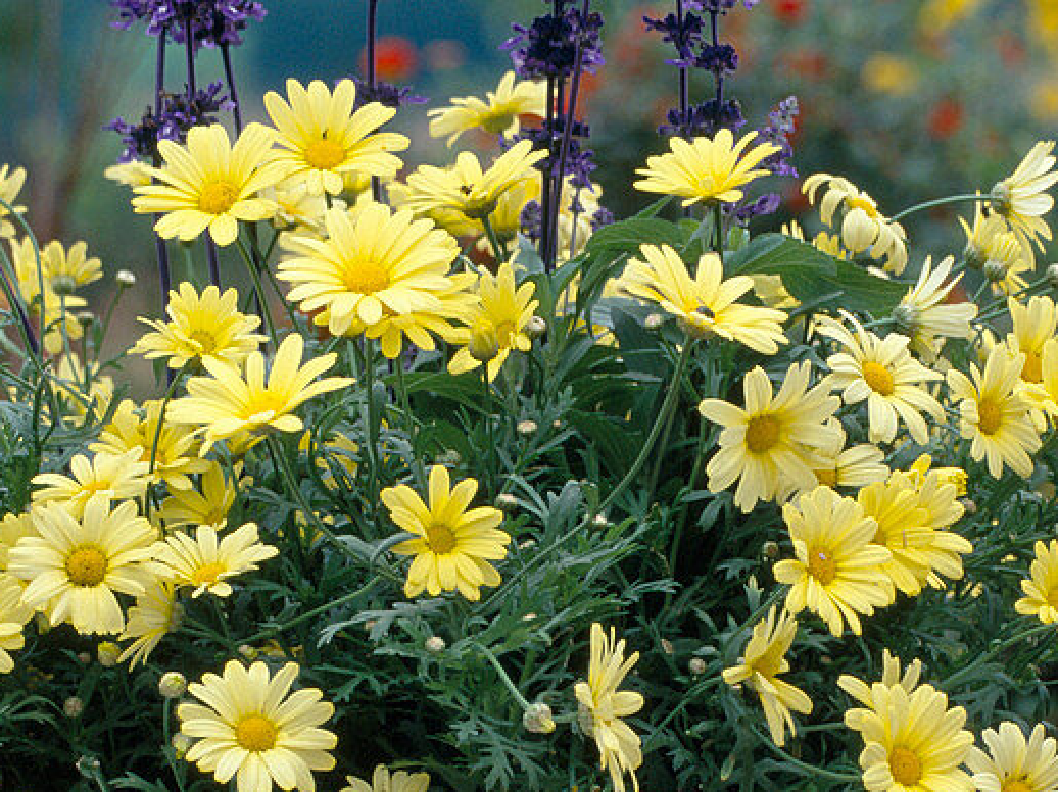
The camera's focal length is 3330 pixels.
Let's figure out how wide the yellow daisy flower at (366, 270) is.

About 0.046 m, judging by the image.

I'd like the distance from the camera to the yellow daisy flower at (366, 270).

0.856 m, roughly.

